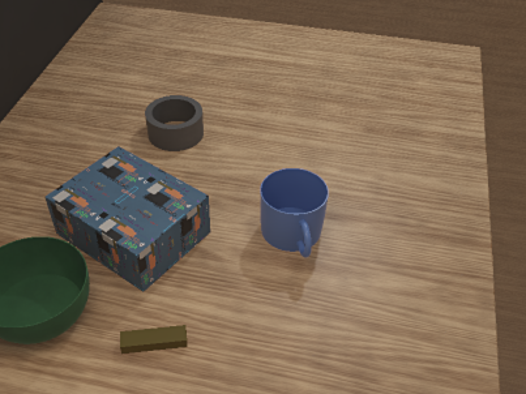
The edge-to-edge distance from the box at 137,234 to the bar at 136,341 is 7cm.
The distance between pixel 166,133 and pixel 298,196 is 26cm.
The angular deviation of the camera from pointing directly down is 47°.
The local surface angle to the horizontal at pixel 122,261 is 90°.
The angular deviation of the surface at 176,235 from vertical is 0°.
